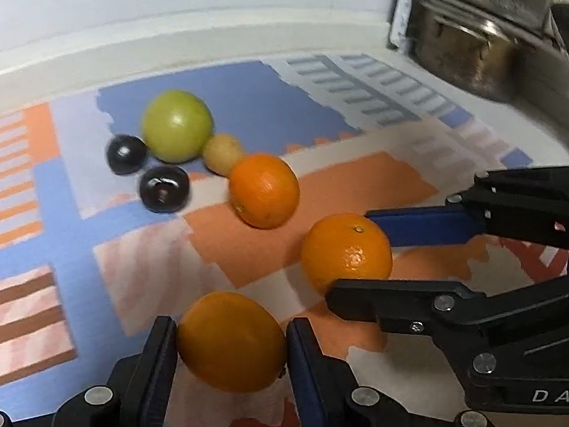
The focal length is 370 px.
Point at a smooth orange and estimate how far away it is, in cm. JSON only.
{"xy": [230, 341], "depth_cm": 11.1}
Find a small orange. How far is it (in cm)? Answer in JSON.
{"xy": [344, 244], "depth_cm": 14.7}
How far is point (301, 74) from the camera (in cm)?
38.8
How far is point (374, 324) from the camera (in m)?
0.169
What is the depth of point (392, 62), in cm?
46.2
